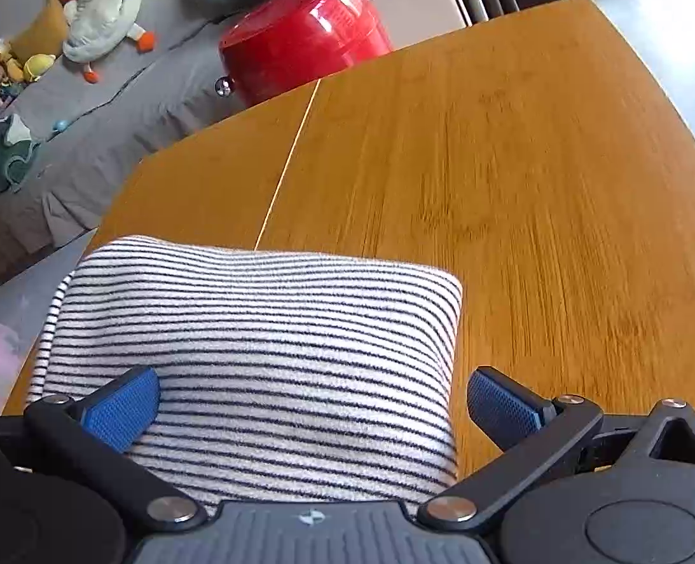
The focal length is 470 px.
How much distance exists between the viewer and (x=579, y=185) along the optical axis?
20.9 centimetres

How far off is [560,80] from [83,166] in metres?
1.326

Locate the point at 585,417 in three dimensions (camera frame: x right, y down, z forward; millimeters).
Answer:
(48, 28, 84)

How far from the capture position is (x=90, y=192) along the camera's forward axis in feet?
4.165

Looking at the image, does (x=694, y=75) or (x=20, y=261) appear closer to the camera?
(x=694, y=75)

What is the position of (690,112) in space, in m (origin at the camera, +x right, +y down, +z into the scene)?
(0.823, -0.384, 0.851)

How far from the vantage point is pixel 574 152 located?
223 millimetres

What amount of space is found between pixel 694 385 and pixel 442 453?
0.309 ft

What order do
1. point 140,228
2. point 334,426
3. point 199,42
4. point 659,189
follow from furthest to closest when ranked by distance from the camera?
point 199,42, point 140,228, point 659,189, point 334,426

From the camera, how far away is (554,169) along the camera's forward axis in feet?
0.731

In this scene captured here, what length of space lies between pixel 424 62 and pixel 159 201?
0.922 ft

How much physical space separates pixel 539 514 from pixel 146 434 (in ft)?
0.388

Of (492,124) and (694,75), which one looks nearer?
(492,124)

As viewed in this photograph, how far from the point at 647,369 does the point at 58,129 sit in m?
2.194

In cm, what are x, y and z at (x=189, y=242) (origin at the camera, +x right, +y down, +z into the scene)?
(-12.2, -3.0, 35.3)

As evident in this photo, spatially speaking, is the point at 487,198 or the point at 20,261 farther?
the point at 20,261

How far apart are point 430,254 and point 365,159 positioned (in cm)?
10.6

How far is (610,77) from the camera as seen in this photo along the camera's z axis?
0.799 feet

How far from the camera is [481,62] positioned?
317 mm

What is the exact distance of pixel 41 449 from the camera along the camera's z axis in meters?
0.072

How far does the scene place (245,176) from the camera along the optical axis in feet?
1.235

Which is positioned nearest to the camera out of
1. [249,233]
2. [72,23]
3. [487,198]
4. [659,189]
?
[659,189]

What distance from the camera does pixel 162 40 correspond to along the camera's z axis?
4.791 ft
